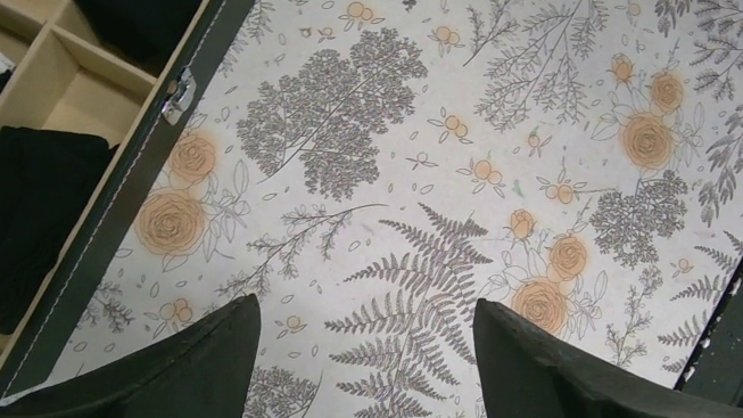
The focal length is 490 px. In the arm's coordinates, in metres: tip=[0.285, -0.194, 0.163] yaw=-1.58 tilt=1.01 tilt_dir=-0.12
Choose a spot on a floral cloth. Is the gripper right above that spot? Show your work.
Floral cloth: pixel (504, 137)
Where the gripper would land: (324, 312)
Offset right in the image ≈ 0.118 m
Offset up in the image ≈ 0.116 m
Image right, in the arm's axes = (cos(yaw), sin(yaw)) = (cos(-1.58), sin(-1.58)) = (-0.009, -1.000)
Image up, in the arm's axes = (-sin(yaw), cos(yaw)) = (1.000, -0.009)
Move = offset right × image right + offset up × image up = 0.118 × (-0.009, -1.000) + 0.116 × (1.000, -0.009) = (0.115, -0.119) m
Goal = tip + move = (0.285, -0.194) + (0.115, -0.119) = (0.400, -0.313) m
Distance to move = √(0.115² + (-0.119)²) = 0.165 m
Lined up (within 0.02 m)? 0.165 ≥ 0.02, so no
